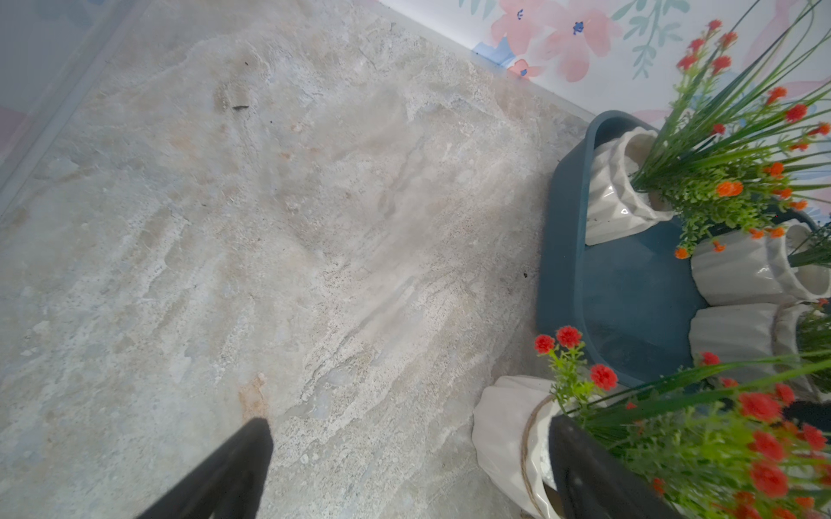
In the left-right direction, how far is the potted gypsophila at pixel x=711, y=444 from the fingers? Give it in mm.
118 mm right
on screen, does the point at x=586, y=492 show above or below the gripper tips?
below
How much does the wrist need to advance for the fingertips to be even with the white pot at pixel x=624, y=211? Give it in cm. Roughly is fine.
20 cm
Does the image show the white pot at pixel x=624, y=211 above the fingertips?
yes
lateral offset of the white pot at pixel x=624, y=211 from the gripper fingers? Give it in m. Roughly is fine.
0.20 m right
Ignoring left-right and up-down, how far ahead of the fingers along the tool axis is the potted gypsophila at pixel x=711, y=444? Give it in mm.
9 mm
